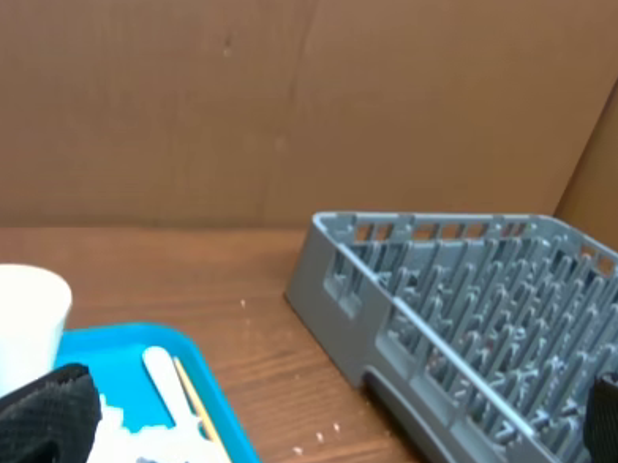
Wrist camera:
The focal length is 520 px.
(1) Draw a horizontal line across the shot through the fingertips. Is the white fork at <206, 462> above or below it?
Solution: Below.
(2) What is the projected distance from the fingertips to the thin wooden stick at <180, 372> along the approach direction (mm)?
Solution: Around 258 mm.
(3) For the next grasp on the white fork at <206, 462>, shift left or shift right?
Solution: Left.
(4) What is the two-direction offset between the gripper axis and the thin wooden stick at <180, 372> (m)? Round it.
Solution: Left: 0.14 m, down: 0.24 m.
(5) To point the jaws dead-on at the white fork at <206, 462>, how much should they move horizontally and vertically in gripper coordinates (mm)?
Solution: Left: 95 mm, down: 244 mm.
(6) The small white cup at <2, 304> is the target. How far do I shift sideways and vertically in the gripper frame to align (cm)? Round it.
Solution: Left: 24 cm, down: 14 cm.
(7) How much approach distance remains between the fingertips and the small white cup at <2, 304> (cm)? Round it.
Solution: Around 22 cm.
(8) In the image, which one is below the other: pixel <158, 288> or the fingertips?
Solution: The fingertips.
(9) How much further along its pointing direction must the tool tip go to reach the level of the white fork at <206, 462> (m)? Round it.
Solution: Around 0.17 m.
